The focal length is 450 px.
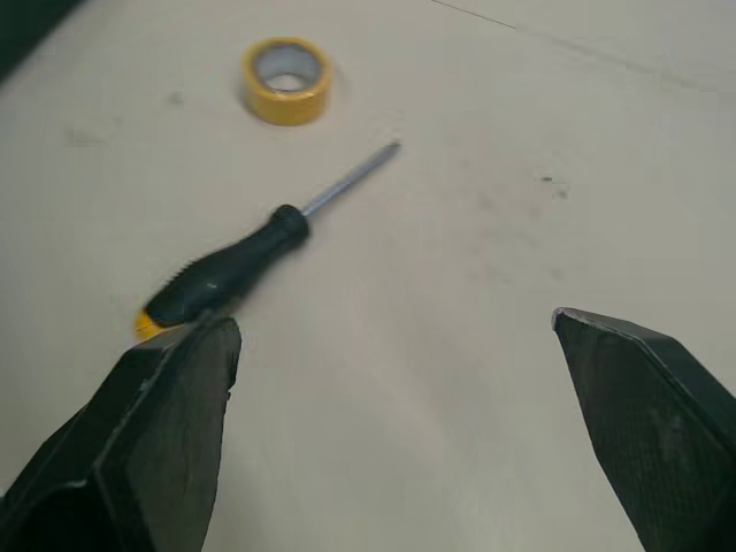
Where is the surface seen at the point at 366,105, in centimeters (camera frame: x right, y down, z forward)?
(-0.1, -9.5, 25.4)

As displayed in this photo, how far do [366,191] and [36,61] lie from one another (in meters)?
0.194

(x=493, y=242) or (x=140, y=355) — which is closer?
(x=140, y=355)

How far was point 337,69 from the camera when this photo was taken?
26.2 centimetres

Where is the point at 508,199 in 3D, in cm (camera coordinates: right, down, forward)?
(7.5, -4.0, 24.1)

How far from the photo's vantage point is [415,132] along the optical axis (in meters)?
0.250

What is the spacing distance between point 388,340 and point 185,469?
0.135 metres

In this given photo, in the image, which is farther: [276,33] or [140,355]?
[276,33]

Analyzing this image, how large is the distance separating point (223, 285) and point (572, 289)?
16.3 centimetres

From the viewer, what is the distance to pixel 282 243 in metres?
0.202

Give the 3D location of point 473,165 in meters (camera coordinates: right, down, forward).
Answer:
(0.057, -0.060, 0.247)

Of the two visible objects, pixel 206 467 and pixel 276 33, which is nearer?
pixel 206 467

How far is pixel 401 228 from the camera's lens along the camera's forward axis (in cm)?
22.5

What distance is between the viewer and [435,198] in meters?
0.235

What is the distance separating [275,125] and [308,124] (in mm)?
18

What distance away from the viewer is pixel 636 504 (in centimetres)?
7.1

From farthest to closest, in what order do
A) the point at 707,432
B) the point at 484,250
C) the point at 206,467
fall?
the point at 484,250 > the point at 206,467 > the point at 707,432

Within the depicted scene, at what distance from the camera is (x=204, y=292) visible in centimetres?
18.2

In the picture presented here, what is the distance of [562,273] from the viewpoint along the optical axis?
225mm

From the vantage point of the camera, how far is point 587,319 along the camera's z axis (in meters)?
0.089

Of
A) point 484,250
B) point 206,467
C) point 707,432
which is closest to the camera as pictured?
point 707,432

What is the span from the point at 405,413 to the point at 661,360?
4.91 inches
